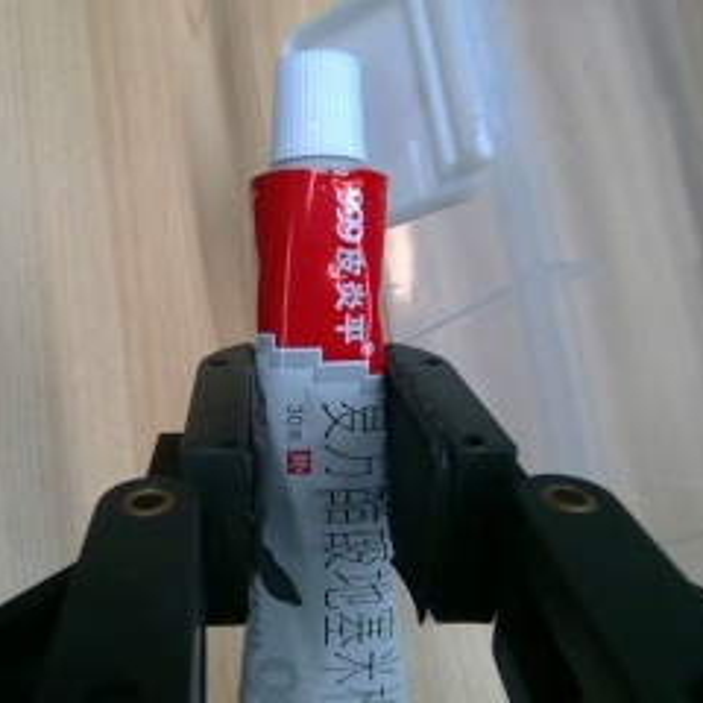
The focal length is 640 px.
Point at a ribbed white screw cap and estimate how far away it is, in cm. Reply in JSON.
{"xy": [320, 133], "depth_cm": 9.5}
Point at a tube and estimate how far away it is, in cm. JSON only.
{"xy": [323, 654], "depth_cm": 9.3}
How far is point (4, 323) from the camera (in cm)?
21.9
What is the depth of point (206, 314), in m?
0.23
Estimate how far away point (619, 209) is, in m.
0.28
